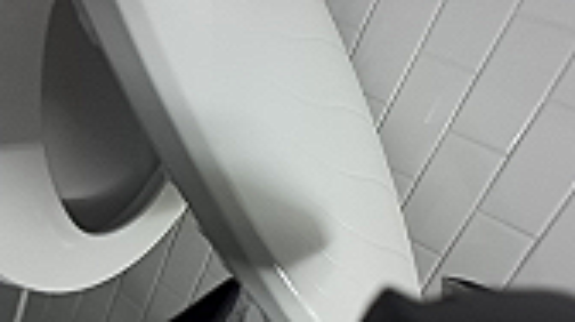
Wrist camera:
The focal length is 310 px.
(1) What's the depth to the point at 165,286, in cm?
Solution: 55.2 centimetres
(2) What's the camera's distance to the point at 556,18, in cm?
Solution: 35.7 centimetres
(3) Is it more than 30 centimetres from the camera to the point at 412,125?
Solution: yes
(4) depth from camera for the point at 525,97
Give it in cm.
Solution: 37.2 centimetres
